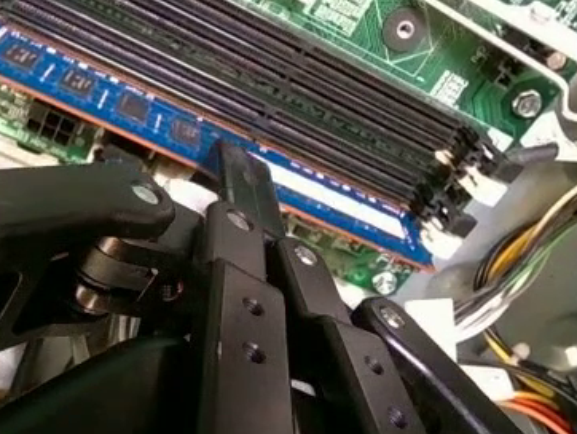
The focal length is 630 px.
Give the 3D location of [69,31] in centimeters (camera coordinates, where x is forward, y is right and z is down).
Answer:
(15.9, -5.8, -4.9)

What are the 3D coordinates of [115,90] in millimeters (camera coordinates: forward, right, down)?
(160, -45, -33)

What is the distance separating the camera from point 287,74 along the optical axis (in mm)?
174

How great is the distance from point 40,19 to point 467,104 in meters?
0.12

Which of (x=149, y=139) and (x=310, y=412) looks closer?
(x=310, y=412)

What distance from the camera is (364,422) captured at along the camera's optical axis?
3.25 inches

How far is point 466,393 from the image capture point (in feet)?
0.36

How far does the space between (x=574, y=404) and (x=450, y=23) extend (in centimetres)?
12.5

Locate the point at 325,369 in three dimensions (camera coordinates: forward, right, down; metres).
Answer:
(0.096, 0.005, 0.023)

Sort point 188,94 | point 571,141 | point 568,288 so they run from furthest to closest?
point 568,288, point 571,141, point 188,94

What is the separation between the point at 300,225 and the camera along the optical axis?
0.658 ft

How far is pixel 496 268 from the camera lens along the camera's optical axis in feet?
0.75

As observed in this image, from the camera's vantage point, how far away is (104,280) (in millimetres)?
102

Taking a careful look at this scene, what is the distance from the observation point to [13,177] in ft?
0.30

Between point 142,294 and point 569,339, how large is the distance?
7.94 inches

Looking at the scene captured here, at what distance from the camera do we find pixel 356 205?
185 millimetres

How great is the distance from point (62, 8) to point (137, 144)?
40mm

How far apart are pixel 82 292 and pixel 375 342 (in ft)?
0.16

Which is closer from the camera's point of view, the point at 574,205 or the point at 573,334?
the point at 574,205

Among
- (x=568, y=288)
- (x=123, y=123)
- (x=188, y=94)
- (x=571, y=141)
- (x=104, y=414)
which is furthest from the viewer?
(x=568, y=288)

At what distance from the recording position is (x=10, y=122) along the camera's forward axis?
178mm

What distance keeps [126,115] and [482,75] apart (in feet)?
0.33

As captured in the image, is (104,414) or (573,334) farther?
(573,334)
